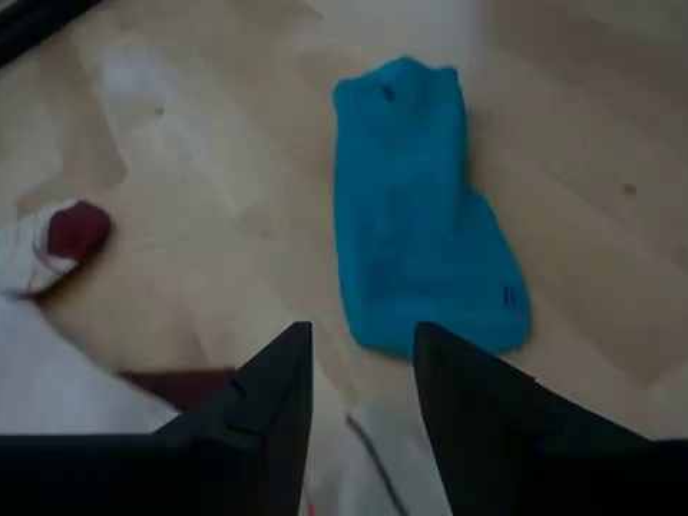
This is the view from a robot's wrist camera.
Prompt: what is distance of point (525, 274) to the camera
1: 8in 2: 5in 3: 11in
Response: 1: 8in

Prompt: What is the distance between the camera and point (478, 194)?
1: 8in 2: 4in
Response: 1: 8in

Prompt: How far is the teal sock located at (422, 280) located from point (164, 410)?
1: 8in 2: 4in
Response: 2: 4in

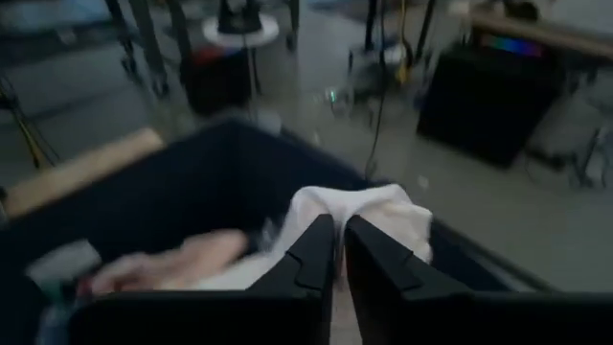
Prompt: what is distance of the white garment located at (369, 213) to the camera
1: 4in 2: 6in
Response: 1: 4in

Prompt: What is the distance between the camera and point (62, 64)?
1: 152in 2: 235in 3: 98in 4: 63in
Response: 3: 98in

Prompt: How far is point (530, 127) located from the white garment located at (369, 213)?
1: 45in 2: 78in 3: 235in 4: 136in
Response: 2: 78in

